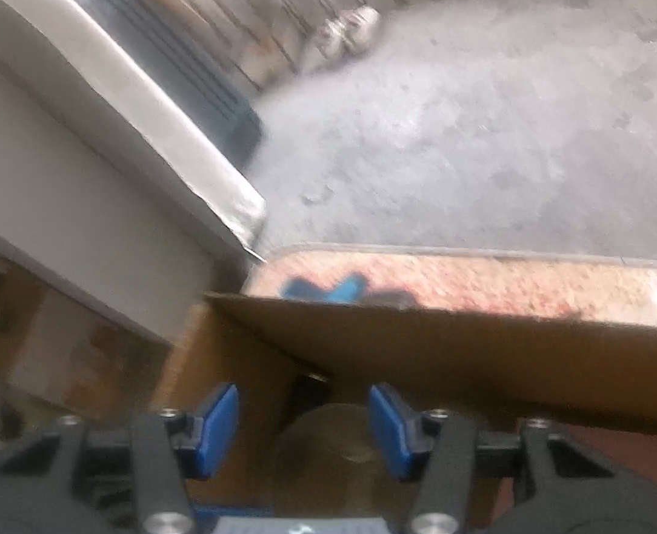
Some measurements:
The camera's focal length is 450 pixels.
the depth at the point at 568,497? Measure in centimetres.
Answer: 5.8 centimetres
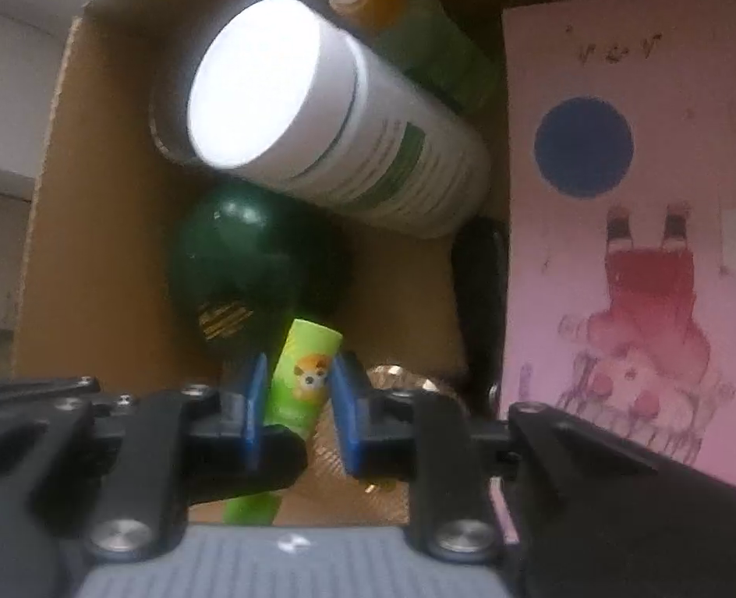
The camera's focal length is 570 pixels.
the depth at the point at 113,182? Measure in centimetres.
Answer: 25.0 centimetres
